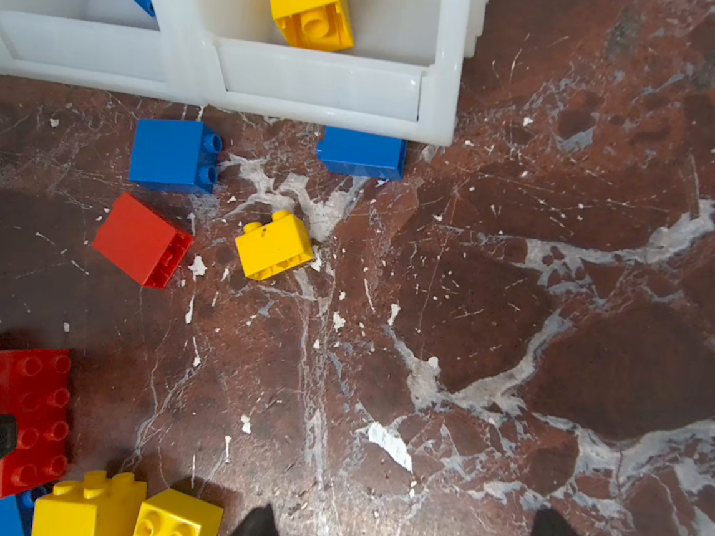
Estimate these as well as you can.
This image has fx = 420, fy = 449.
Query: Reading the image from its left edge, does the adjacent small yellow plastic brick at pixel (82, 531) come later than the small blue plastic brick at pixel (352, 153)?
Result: no
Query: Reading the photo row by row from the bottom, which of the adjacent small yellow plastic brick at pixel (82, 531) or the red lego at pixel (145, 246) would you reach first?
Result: the adjacent small yellow plastic brick
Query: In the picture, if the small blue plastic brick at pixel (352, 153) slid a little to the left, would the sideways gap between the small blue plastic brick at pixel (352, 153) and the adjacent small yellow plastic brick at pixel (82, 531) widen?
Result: no
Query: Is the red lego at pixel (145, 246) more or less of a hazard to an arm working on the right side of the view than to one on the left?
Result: less
